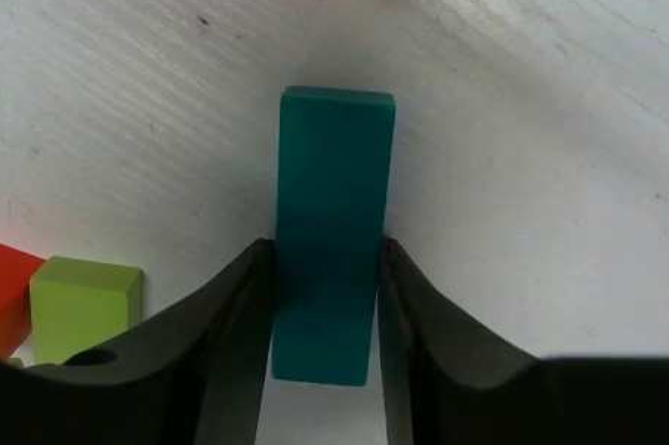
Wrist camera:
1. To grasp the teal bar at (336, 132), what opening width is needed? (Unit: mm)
Around 24 millimeters, I'd say.
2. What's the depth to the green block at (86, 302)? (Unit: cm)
The depth is 14.2 centimeters.
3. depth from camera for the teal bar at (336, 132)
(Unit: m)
It's about 0.128 meters away.
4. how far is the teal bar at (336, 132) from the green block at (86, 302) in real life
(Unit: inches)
Close to 3.0 inches.
